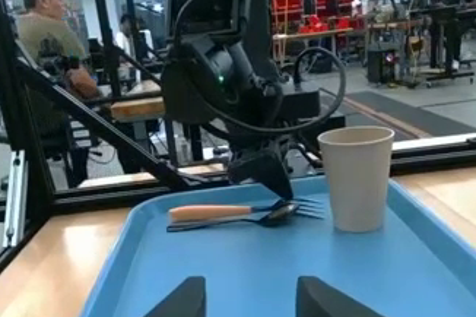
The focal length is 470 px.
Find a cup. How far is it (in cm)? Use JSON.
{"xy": [354, 146], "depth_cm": 48.5}
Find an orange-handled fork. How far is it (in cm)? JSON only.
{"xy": [205, 212], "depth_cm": 60.7}
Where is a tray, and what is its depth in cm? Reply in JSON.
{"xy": [406, 269], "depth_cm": 43.8}
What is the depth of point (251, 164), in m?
0.516
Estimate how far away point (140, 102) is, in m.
1.811
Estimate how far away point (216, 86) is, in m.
0.451
